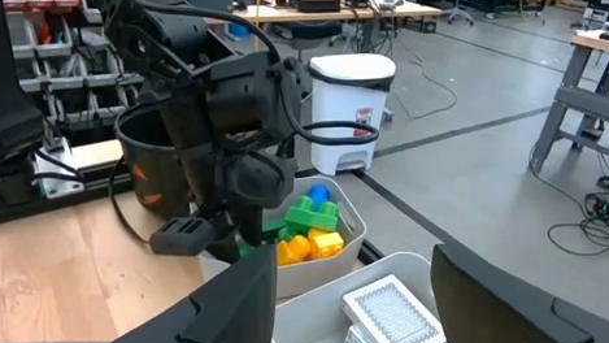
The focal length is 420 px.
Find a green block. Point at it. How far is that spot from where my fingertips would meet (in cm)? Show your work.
Where the fingertips would meet: pixel (354, 261), depth ≈ 10.9 cm
Green block: pixel (304, 218), depth ≈ 51.8 cm
Ahead = object depth - fingertip depth = 51.8 - 10.9 = 40.9 cm
Right of the fingertips ≈ -2.2 cm
Down from the fingertips ≈ 1.7 cm
Straight-line distance = √(ahead² + right² + down²) = √(40.9² + (-2.2)² + 1.7²) = 41.0 cm
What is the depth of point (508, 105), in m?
3.62
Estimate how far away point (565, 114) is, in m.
2.67
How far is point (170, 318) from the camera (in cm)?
6.6
